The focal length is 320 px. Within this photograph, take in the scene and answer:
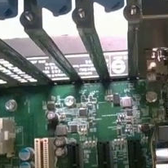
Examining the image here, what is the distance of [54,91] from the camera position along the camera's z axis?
237mm

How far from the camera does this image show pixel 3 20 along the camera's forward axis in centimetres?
13.5

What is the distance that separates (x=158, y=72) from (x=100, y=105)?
5.1cm

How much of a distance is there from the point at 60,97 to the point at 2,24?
10.7 cm

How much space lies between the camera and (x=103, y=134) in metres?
0.227

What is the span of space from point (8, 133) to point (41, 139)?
0.022 m

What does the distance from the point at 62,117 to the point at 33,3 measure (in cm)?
11.7

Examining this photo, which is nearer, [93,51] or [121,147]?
[93,51]

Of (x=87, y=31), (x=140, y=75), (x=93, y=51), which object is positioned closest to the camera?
(x=87, y=31)

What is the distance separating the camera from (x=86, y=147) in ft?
0.744

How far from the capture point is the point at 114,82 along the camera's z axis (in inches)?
9.16

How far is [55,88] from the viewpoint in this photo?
238mm

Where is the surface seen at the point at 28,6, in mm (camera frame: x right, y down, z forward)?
(-21, -30, 130)

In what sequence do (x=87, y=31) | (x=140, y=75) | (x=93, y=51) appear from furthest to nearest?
(x=140, y=75) → (x=93, y=51) → (x=87, y=31)

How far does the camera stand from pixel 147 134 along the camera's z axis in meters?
0.222

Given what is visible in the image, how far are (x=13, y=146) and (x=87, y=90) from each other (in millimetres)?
64

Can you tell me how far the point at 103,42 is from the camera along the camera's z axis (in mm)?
234

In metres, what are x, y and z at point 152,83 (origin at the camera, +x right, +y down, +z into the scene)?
(0.049, 0.000, 0.225)

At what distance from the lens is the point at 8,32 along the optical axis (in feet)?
0.462

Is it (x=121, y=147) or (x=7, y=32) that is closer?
(x=7, y=32)

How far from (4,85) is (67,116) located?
0.048m

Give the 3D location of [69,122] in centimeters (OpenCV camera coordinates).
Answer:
(-1.0, 2.7, 23.2)

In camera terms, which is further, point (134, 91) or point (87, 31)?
point (134, 91)
